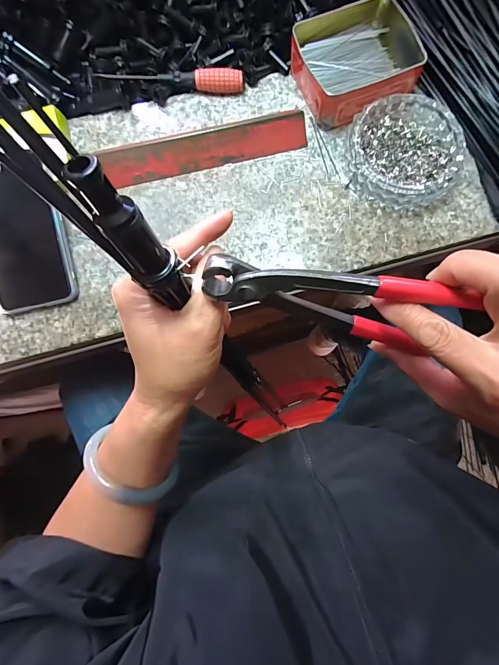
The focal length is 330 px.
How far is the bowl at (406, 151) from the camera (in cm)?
36.3
